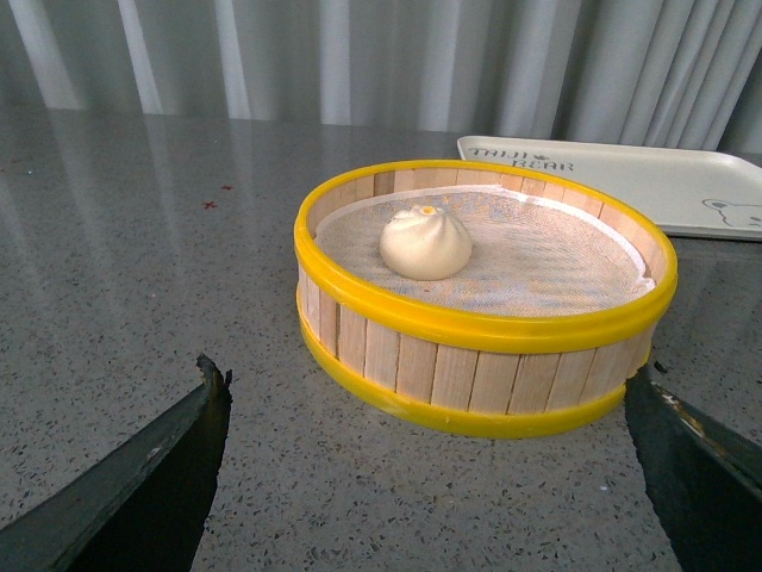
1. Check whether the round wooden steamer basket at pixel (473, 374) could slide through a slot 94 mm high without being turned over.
yes
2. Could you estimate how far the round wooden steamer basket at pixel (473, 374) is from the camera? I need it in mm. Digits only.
209
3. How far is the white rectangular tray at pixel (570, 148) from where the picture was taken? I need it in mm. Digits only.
670
